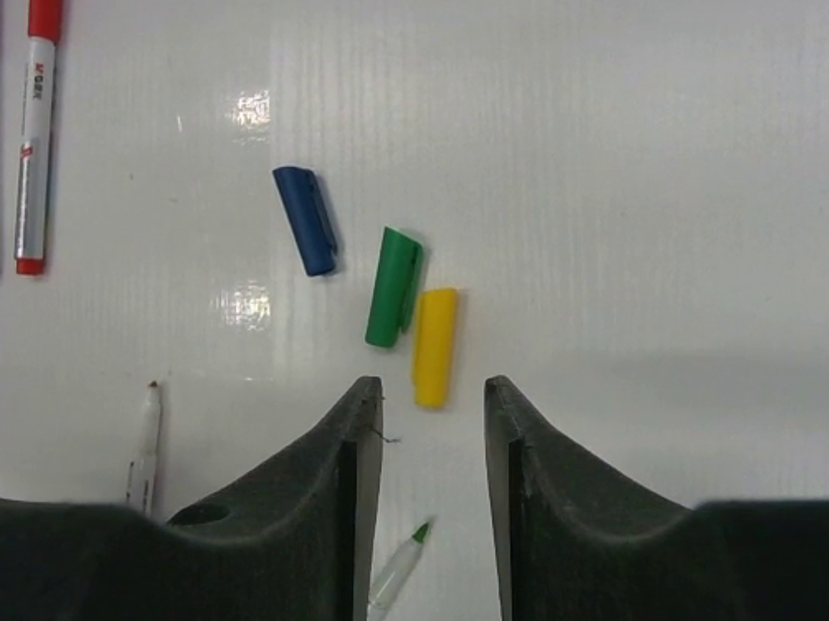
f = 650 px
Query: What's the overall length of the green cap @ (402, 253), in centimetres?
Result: 3.9 centimetres
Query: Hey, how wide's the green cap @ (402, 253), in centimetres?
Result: 1.6 centimetres
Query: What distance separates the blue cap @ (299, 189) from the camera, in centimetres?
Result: 23.6 centimetres
